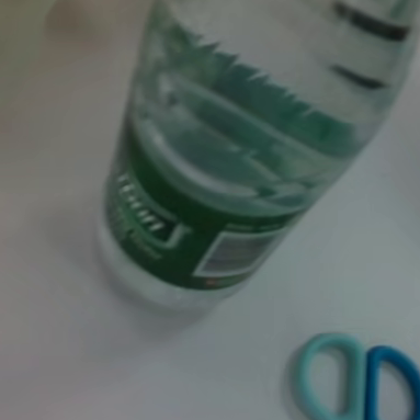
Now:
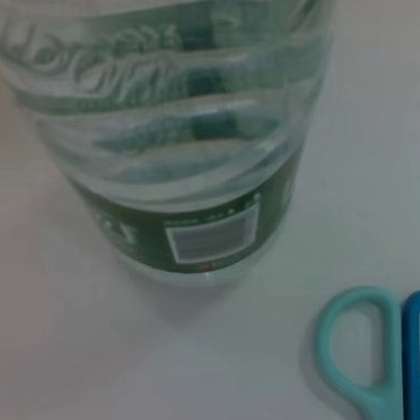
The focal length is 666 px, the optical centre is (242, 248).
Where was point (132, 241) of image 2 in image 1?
[171, 246]
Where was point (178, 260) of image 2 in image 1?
[197, 271]
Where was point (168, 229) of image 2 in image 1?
[222, 233]
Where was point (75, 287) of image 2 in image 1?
[61, 297]
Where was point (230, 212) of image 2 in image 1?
[274, 226]
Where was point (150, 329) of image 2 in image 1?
[128, 344]
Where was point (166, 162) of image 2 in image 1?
[271, 167]
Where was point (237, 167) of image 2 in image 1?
[308, 184]
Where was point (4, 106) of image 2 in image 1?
[8, 128]
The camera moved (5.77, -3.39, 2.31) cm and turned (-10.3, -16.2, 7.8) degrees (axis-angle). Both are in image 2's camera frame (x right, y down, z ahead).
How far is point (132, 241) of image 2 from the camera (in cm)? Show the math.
In image 1: (171, 246)
Lens distortion: small
Corrected for the turn = (171, 246) rotated by (10.3, 16.2, -7.8) degrees = (353, 121)
Parallax in x = 353 - 132 = 221 px
Pixels from centre = 353 - 242 = 111 px
Depth = (focal length * move right - pixels from centre * move ahead) / parallax = (666 * 5.77 - 111 * 2.31) / 221 = (3842.82 - 256.41) / 221 = 3586.41 / 221 = 16.2 cm
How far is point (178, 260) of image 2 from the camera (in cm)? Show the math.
In image 1: (197, 271)
Lens distortion: small
Corrected for the turn = (197, 271) rotated by (10.3, 16.2, -7.8) degrees = (383, 142)
Parallax in x = 383 - 178 = 205 px
Pixels from centre = 383 - 242 = 141 px
Depth = (focal length * move right - pixels from centre * move ahead) / parallax = (666 * 5.77 - 141 * 2.31) / 205 = (3842.82 - 325.71) / 205 = 3517.11 / 205 = 17.2 cm
